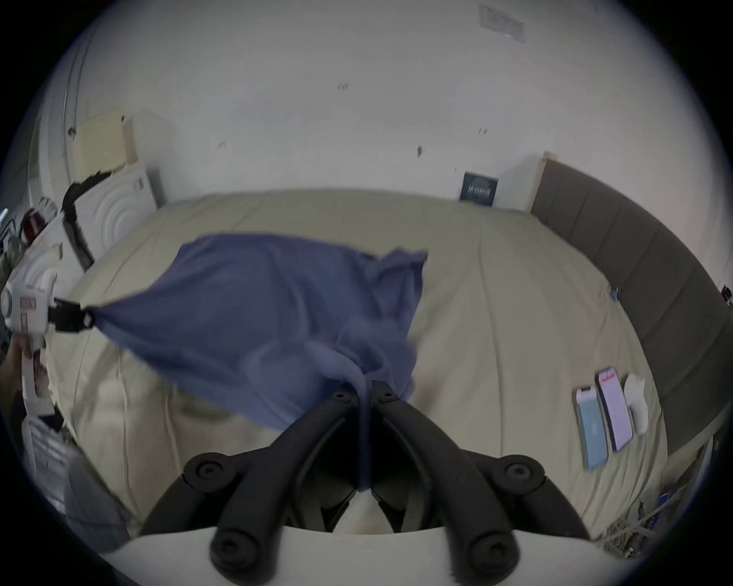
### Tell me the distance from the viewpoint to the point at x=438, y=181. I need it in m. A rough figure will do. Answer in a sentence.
The distance from the camera to the point at x=438, y=181 is 0.87 metres.

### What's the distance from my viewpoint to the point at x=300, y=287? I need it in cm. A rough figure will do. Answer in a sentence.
The point at x=300, y=287 is at a depth of 31 centimetres.

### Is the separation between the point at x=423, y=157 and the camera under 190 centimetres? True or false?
true

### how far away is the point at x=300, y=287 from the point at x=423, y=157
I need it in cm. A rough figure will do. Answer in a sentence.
The distance of the point at x=423, y=157 from the point at x=300, y=287 is about 84 centimetres.

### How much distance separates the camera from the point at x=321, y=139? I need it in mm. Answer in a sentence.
Measured from the camera, the point at x=321, y=139 is 788 millimetres away.

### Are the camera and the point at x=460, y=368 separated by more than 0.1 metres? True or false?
true

